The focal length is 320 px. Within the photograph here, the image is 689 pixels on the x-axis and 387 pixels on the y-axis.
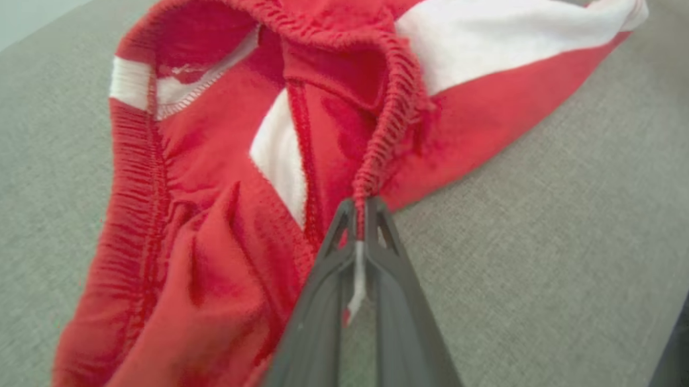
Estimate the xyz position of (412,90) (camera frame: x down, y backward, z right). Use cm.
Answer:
(-3.9, -12.1, 2.6)

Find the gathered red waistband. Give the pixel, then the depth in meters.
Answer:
(389, 112), 0.117 meters

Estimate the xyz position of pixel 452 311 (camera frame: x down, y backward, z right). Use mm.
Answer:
(45, -120, 42)

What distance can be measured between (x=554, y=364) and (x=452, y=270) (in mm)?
51

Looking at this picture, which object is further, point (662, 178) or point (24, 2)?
point (24, 2)

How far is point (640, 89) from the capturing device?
17.3 centimetres

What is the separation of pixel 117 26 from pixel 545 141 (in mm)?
278

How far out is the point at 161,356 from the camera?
0.099 m

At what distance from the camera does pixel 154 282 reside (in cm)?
12.5

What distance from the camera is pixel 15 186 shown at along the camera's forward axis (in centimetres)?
15.1

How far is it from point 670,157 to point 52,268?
0.963ft

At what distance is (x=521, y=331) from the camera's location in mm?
118

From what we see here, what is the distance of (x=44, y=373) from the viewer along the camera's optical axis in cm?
11.0

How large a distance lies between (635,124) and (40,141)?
313mm

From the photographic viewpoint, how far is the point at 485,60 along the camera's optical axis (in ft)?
0.454

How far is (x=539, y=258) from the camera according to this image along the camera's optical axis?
0.425 feet

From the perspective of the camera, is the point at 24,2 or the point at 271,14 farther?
the point at 24,2

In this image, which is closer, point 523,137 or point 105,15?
point 523,137
